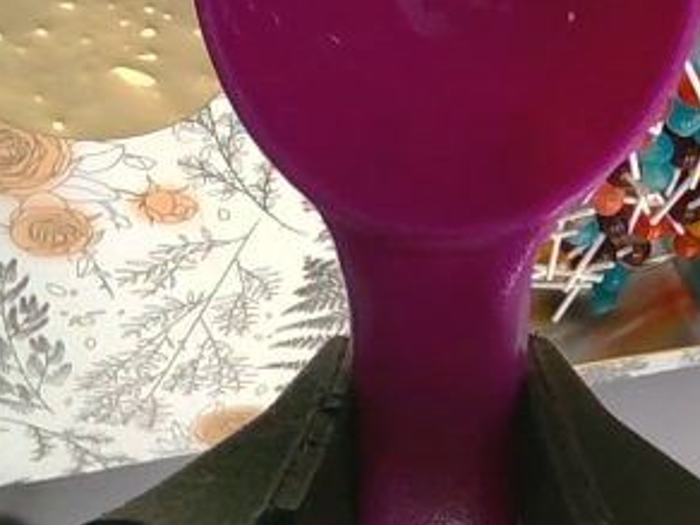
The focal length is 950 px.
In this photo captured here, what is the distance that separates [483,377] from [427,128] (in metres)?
0.032

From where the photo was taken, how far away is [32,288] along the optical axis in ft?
1.170

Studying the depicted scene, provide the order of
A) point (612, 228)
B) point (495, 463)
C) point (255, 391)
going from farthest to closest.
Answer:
point (255, 391), point (612, 228), point (495, 463)

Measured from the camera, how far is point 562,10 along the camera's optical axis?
9.6 centimetres

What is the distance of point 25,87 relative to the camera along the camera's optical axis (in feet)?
0.870

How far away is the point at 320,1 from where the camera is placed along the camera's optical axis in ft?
0.326

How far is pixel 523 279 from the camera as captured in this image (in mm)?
110

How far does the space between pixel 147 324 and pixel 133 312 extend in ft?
0.035

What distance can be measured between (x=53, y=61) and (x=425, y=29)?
0.609 feet

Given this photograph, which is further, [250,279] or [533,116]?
[250,279]

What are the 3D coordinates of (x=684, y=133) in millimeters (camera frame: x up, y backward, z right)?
(47, -329, 121)

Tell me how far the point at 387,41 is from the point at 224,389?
360mm

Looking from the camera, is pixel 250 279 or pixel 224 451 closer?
pixel 224 451

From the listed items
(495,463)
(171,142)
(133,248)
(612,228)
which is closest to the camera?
(495,463)

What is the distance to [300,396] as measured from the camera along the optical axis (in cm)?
11.5

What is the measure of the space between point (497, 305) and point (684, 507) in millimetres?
36

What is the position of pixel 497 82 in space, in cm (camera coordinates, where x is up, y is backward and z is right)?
(1.9, -9.8, 1.6)

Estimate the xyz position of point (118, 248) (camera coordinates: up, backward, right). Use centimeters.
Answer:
(0.5, -34.8, -8.2)

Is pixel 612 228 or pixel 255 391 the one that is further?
pixel 255 391

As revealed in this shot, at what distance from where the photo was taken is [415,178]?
0.334ft

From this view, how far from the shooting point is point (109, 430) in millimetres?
456

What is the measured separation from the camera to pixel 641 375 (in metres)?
0.524

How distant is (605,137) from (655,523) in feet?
0.137
